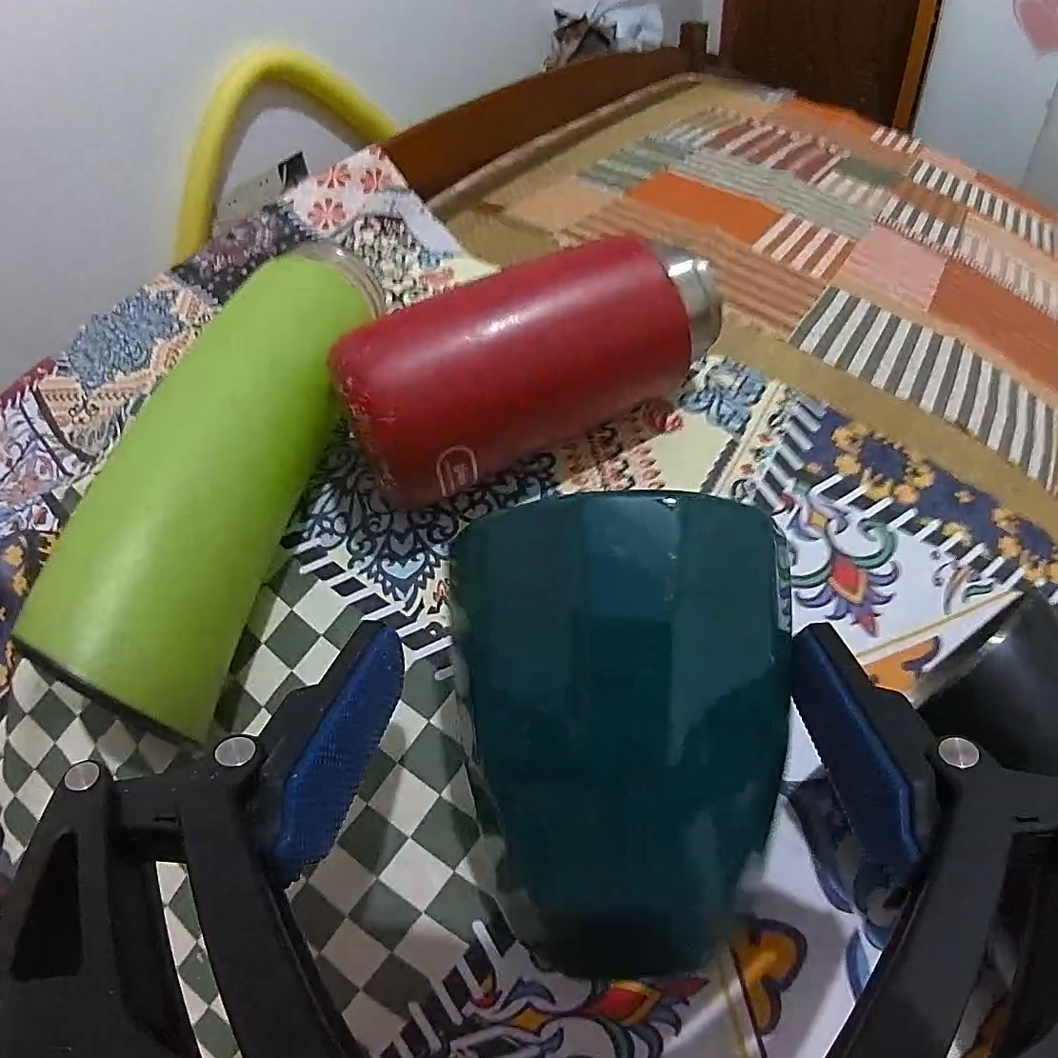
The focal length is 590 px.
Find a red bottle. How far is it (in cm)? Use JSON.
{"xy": [495, 369], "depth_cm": 16.1}
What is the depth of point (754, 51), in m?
2.00
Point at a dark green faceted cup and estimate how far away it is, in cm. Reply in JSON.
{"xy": [622, 627], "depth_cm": 8.8}
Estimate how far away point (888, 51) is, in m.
1.64
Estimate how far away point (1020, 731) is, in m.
0.08
